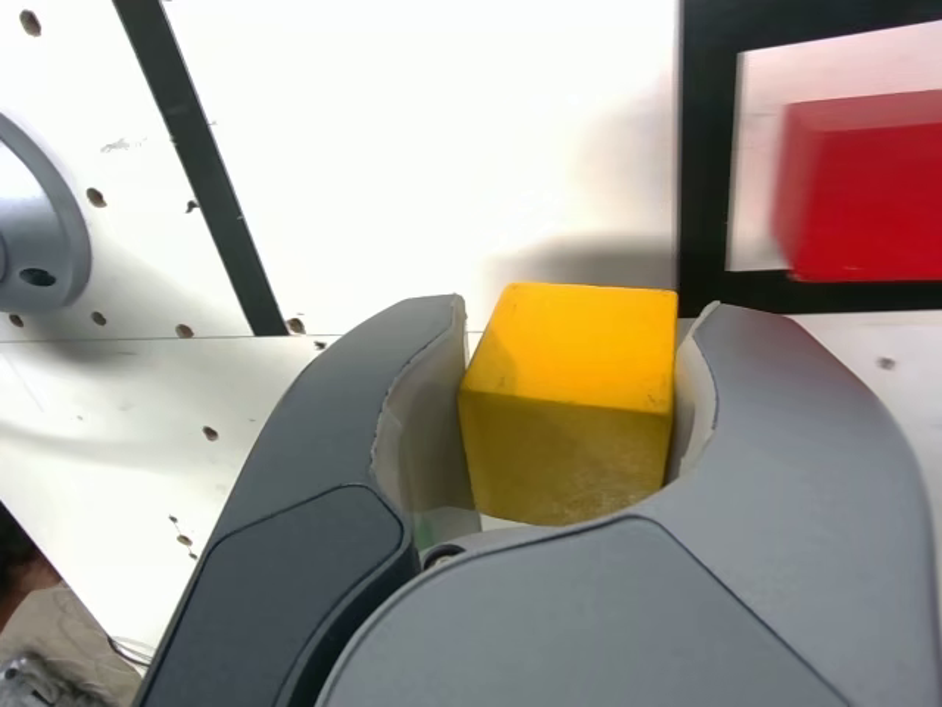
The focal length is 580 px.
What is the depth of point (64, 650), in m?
2.38
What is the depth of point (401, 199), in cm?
21.8
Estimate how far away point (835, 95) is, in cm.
16.7
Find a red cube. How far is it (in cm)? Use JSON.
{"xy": [858, 190], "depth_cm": 14.4}
